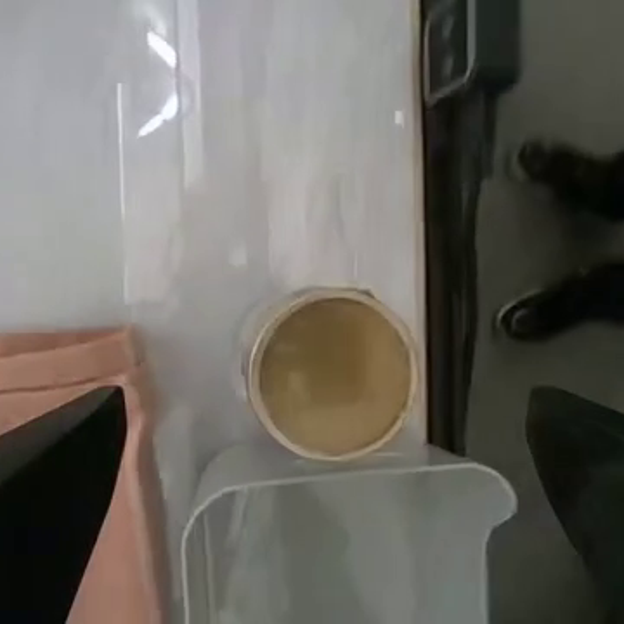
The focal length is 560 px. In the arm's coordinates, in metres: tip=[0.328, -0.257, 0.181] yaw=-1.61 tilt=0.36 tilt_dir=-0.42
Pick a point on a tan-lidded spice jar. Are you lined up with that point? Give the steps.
Tan-lidded spice jar: at (333, 375)
Spot straight below the gripper: (281, 370)
Offset right in the picture ≈ 0.017 m
Offset up in the picture ≈ -0.002 m
Picture right, in the arm's axes = (cos(yaw), sin(yaw)) = (cos(-1.61), sin(-1.61)) = (-0.039, -0.999)
Picture up, in the arm's axes = (-sin(yaw), cos(yaw)) = (0.999, -0.039)
Move = offset right × picture right + offset up × picture up = 0.017 × (-0.039, -0.999) + (-0.002) × (0.999, -0.039) = (-0.003, -0.017) m
Goal = tip + move = (0.328, -0.257) + (-0.003, -0.017) = (0.325, -0.274) m
Distance to move = √((-0.003)² + (-0.017)²) = 0.017 m
Lined up (within 0.02 m)? 0.017 < 0.02, so yes
